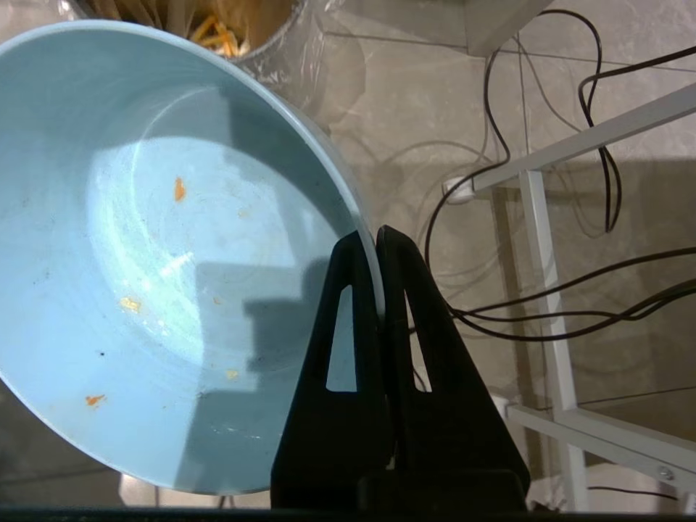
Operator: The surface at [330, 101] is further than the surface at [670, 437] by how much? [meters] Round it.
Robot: With the surface at [670, 437] set to zero depth, the surface at [330, 101] sits at 0.22 m.
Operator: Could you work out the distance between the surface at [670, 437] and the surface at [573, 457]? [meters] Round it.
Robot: Measured in 3D, the distance from the surface at [670, 437] to the surface at [573, 457] is 0.14 m.
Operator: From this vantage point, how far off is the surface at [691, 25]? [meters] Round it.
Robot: Relative to the camera, the surface at [691, 25] sits at a depth of 0.94 m.
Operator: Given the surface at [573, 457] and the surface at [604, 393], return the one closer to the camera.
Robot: In this photo, of the surface at [573, 457] and the surface at [604, 393], the one closer to the camera is the surface at [573, 457].
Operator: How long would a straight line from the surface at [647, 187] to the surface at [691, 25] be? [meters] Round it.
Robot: A straight line from the surface at [647, 187] to the surface at [691, 25] would be 0.36 m long.
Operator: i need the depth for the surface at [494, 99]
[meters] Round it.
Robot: The photo places the surface at [494, 99] at a depth of 0.79 m.
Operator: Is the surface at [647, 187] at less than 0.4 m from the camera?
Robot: No
